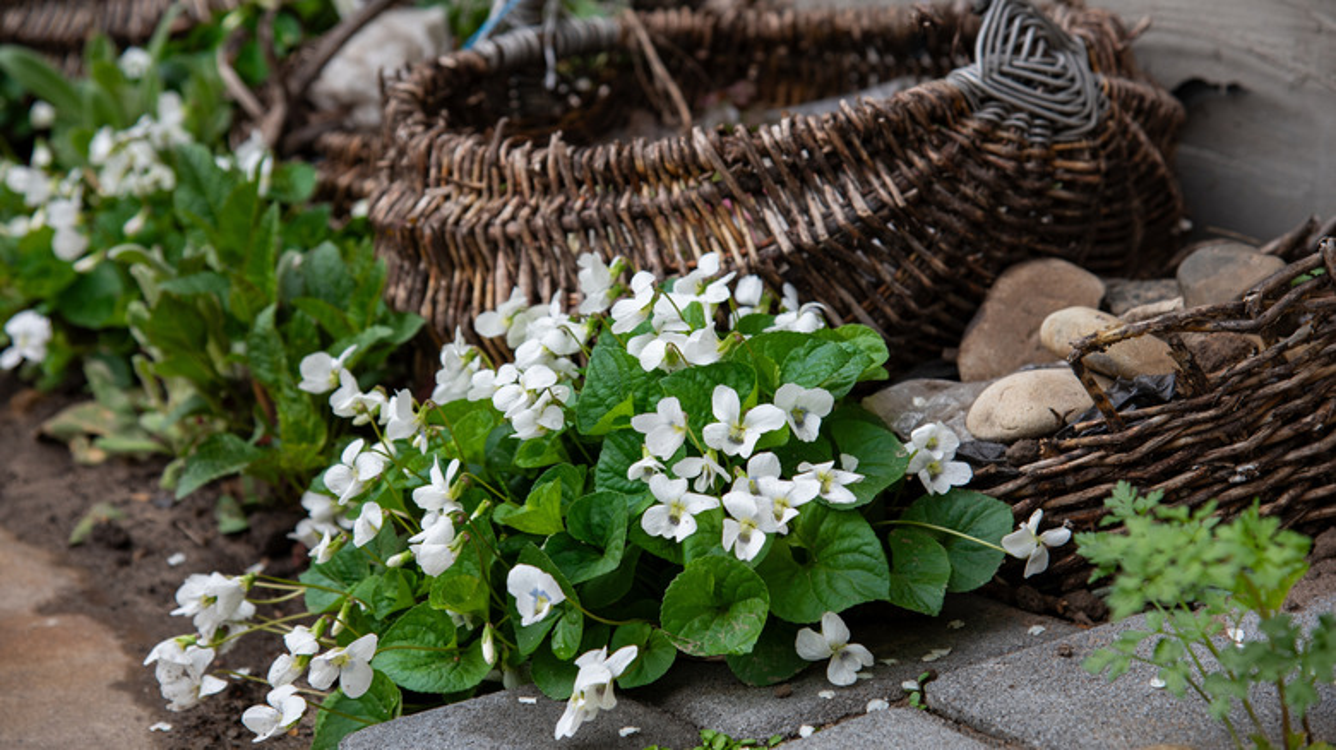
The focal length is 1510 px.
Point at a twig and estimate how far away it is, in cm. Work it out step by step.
Pixel: (660, 69)
Edges: (627, 11), (691, 127)
Size in the image = √((691 − 627)² + (127 − 11)²) = 132 px
True size ≈ 8.0 cm
Depth = focal length × true size / size in the image = 1510 × 8.0 / 132 = 91.5 cm
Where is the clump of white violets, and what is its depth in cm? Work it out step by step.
Pixel: (530, 418)
Edges: (153, 651), (941, 425)
Size in the image = √((941 − 153)² + (651 − 425)²) = 820 px
True size ≈ 30.1 cm
Depth = focal length × true size / size in the image = 1510 × 30.1 / 820 = 55.4 cm
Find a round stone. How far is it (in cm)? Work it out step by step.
Pixel: (1028, 404)
Edges: (965, 423), (1085, 389)
Size in the image = √((1085 − 965)² + (423 − 389)²) = 125 px
True size ≈ 4.8 cm
Depth = focal length × true size / size in the image = 1510 × 4.8 / 125 = 58.0 cm
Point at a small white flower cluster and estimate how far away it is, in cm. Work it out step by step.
Pixel: (751, 485)
Edges: (629, 478), (850, 456)
Size in the image = √((850 − 629)² + (478 − 456)²) = 222 px
True size ≈ 7.7 cm
Depth = focal length × true size / size in the image = 1510 × 7.7 / 222 = 52.4 cm
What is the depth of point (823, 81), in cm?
94.2
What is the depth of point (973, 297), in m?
0.692
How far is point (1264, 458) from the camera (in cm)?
55.6
